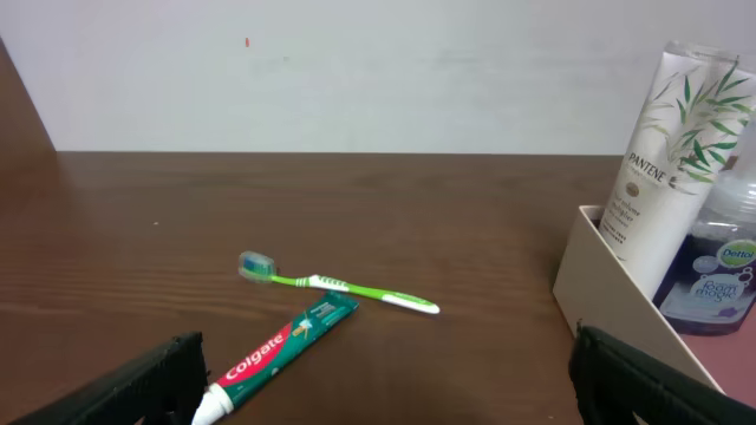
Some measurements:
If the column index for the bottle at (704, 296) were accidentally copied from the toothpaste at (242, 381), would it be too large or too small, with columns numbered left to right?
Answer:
too small
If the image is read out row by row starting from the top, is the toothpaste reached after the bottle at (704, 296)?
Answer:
yes
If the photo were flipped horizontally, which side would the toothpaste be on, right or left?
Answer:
right
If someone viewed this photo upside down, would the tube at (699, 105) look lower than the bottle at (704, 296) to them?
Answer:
yes
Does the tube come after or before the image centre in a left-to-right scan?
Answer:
after
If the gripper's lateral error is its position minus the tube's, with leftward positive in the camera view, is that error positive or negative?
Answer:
positive
